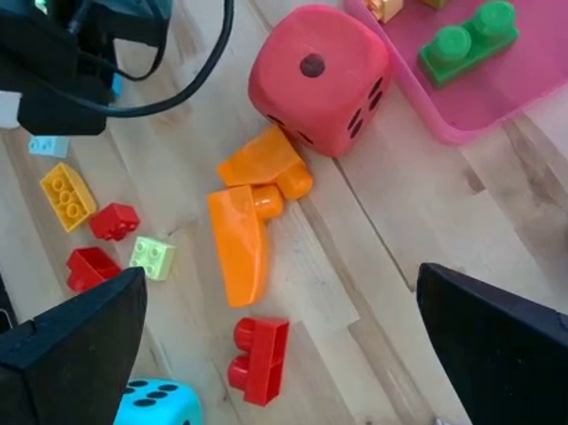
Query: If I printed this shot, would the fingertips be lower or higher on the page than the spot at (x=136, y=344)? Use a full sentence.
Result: The fingertips are higher in the shot.
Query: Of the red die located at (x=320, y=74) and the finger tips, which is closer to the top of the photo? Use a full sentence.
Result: The red die located at (x=320, y=74) is nearer the top of the photo than the finger tips.
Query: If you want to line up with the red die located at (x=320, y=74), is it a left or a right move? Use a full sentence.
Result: For alignment with the red die located at (x=320, y=74), the direction of travel is right.
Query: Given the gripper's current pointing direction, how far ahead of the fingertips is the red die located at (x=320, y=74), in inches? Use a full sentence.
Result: For the fingertips to be even with the red die located at (x=320, y=74), the arm must advance 8 inches.
